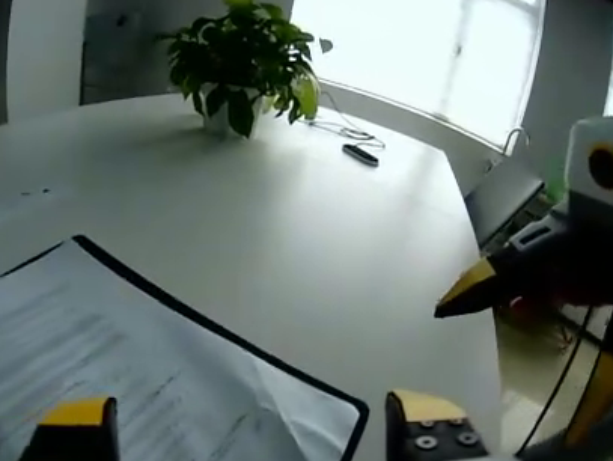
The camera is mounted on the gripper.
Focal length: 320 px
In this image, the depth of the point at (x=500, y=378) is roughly 0.258 metres.
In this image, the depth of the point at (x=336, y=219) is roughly 0.459 metres.
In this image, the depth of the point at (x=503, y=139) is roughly 1.911 metres.
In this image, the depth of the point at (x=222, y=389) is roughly 0.175 metres.
